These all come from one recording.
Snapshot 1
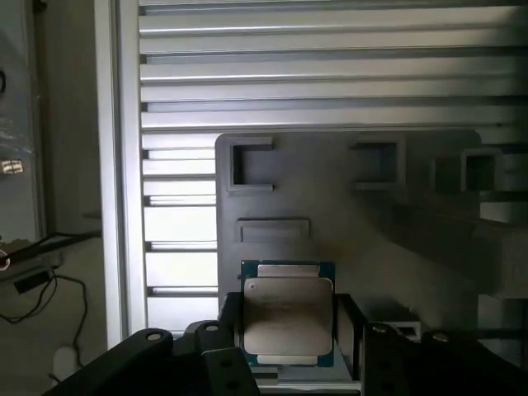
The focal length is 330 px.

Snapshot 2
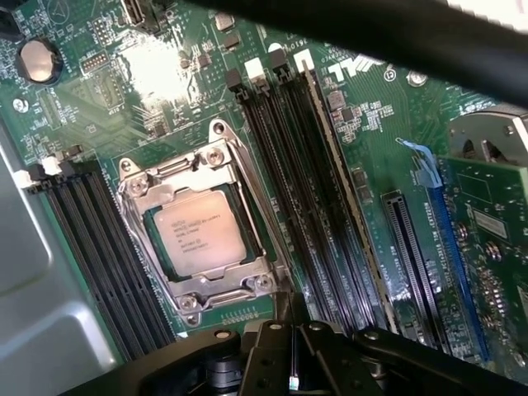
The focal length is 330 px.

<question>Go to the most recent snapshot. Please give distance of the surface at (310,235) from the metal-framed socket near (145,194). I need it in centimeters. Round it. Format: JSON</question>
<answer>{"answer_cm": 9}</answer>
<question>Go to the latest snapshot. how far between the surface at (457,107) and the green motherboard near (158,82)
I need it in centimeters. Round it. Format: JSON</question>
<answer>{"answer_cm": 14}</answer>
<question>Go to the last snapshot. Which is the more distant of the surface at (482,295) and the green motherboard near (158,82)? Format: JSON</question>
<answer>{"answer": "green motherboard near (158,82)"}</answer>
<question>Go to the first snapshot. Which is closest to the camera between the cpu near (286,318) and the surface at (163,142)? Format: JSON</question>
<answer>{"answer": "cpu near (286,318)"}</answer>
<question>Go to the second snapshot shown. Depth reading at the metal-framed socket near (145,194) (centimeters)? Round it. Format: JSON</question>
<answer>{"answer_cm": 17}</answer>
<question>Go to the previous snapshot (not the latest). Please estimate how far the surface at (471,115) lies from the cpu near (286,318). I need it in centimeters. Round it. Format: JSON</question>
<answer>{"answer_cm": 24}</answer>
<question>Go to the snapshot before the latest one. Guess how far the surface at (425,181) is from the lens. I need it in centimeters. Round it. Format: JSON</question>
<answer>{"answer_cm": 26}</answer>
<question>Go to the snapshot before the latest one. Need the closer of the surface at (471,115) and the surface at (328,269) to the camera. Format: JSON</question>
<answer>{"answer": "surface at (328,269)"}</answer>
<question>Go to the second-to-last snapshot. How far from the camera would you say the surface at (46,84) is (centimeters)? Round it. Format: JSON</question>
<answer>{"answer_cm": 109}</answer>
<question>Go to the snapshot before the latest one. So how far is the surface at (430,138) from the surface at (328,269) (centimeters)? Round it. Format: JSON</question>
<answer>{"answer_cm": 17}</answer>
